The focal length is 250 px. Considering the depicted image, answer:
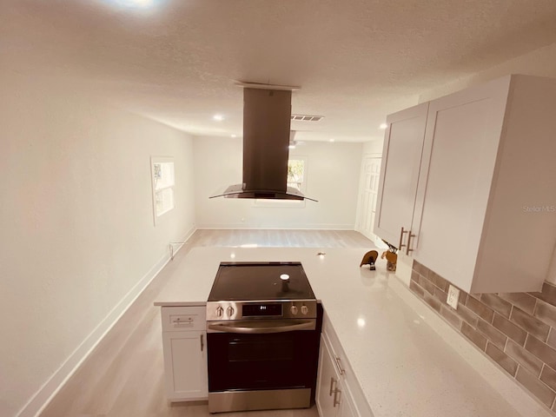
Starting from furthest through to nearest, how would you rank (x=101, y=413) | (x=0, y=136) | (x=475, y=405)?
(x=101, y=413) → (x=0, y=136) → (x=475, y=405)

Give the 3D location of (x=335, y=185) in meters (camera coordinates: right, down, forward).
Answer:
(1.55, -0.62, 6.63)

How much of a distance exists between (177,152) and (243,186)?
3648 millimetres

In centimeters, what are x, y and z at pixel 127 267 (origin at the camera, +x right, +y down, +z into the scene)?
(-187, 73, 306)

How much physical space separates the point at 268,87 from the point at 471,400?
2034mm

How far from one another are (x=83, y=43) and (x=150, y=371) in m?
2.40

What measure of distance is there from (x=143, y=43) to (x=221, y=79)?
59cm

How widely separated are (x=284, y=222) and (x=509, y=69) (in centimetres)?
568

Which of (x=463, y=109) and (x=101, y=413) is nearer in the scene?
(x=463, y=109)

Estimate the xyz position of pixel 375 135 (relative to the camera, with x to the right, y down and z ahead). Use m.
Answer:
(1.84, -1.38, 4.64)

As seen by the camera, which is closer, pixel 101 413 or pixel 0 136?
pixel 0 136

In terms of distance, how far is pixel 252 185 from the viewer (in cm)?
192

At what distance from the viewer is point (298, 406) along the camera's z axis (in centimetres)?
183

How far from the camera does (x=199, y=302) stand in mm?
1628

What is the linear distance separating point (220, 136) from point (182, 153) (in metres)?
1.18

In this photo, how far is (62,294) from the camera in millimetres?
2006

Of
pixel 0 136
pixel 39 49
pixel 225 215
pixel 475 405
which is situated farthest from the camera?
pixel 225 215

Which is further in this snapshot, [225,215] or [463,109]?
[225,215]

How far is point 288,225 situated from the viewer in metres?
6.69

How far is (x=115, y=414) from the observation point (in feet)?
5.79

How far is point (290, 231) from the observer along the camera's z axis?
21.3 feet

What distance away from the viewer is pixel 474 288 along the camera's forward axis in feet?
3.22

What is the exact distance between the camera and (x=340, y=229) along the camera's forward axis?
682cm
